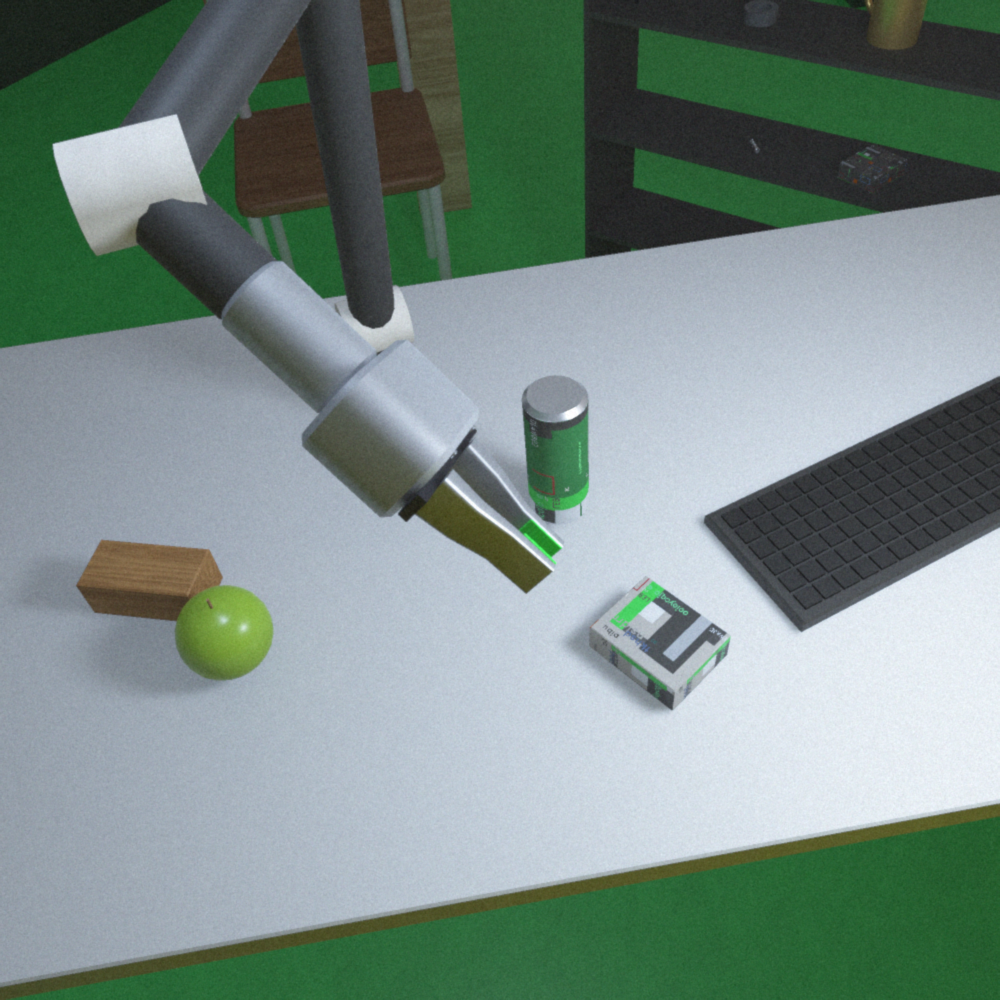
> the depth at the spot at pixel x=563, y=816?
The spot at pixel x=563, y=816 sits about 67.1 cm away.
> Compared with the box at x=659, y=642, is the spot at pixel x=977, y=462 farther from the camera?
yep
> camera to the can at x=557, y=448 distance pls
Depth: 76.7 cm.
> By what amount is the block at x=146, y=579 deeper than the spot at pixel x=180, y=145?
Roughly 34.9 cm farther from the camera.
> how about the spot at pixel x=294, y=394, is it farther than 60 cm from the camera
yep
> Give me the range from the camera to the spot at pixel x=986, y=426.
Estimated at 86.5 cm.
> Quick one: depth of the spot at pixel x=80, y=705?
That's 75.8 cm.
